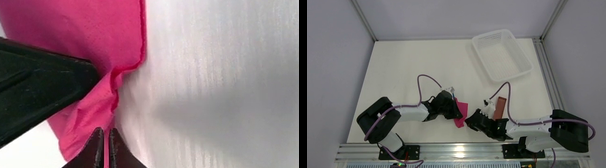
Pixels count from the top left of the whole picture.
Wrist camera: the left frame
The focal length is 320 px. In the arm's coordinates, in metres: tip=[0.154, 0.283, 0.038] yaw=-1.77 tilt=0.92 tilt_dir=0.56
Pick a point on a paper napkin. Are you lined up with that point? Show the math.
Paper napkin: at (70, 2)
Going straight down, the gripper lands at: (141, 124)
Gap right in the picture ≈ -0.042 m
Gap up in the picture ≈ 0.062 m
Picture right, in the arm's axes = (cos(yaw), sin(yaw)) = (cos(-1.77), sin(-1.77)) = (-0.198, -0.980)
Picture up, in the arm's axes = (-sin(yaw), cos(yaw)) = (0.980, -0.198)
Move = gap right * picture right + gap up * picture up = -0.042 * (-0.198, -0.980) + 0.062 * (0.980, -0.198) = (0.069, 0.029) m
New position = tip + move = (0.154, 0.283) + (0.069, 0.029) = (0.223, 0.312) m
Distance to move = sqrt(0.069^2 + 0.029^2) = 0.075 m
Lined up (within 0.02 m)? 0.075 >= 0.02, so no
